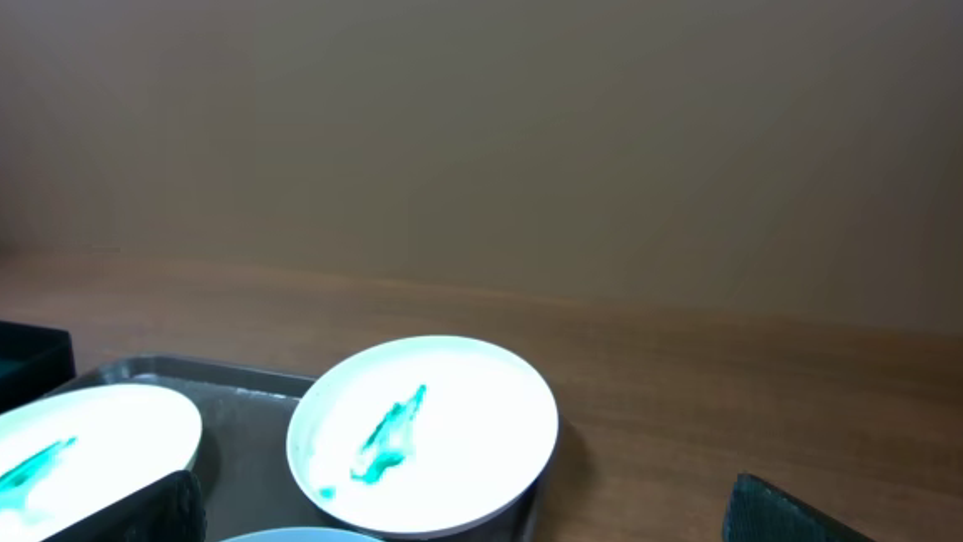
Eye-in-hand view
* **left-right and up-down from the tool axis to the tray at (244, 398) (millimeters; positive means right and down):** (-184, 190)
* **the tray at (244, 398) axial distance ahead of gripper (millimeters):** 300
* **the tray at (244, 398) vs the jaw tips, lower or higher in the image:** higher
